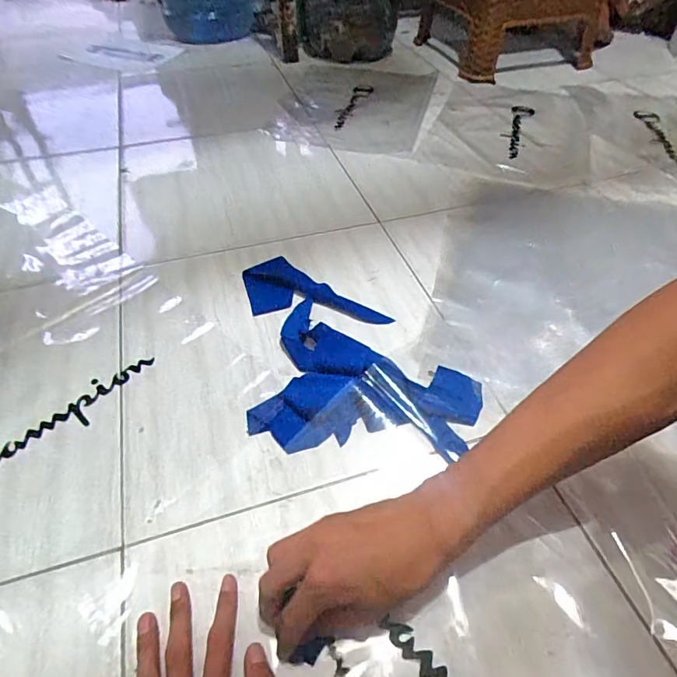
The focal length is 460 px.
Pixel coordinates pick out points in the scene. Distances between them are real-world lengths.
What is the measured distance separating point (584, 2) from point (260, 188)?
3.157ft

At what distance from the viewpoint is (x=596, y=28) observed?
117.1 centimetres

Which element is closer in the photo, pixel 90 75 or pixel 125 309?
pixel 125 309

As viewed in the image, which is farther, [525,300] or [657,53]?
[657,53]

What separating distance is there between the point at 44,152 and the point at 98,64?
0.615 metres

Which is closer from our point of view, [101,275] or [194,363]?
[194,363]

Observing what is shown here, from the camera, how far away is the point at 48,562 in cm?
38.7

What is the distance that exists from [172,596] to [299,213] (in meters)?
0.600

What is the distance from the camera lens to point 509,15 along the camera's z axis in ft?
3.418

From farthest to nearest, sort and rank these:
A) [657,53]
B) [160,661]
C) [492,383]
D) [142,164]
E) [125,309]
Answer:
[657,53] > [142,164] > [125,309] > [492,383] > [160,661]

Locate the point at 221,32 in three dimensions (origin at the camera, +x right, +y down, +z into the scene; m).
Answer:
(-0.324, -0.848, 1.270)

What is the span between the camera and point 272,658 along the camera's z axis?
342mm

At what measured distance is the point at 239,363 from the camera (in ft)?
1.747

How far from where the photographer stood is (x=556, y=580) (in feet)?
1.246

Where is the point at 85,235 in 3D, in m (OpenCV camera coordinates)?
(-0.375, -0.152, 0.678)

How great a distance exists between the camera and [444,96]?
3.354ft

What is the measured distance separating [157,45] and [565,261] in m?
1.223

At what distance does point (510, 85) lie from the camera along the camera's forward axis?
3.493 ft

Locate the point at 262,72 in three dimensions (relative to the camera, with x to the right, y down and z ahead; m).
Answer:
(-0.188, -0.658, 1.135)

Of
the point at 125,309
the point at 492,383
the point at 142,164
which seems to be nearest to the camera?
the point at 492,383

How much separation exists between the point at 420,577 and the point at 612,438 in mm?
161

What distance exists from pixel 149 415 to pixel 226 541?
16.0cm

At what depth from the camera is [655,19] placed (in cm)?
119.7
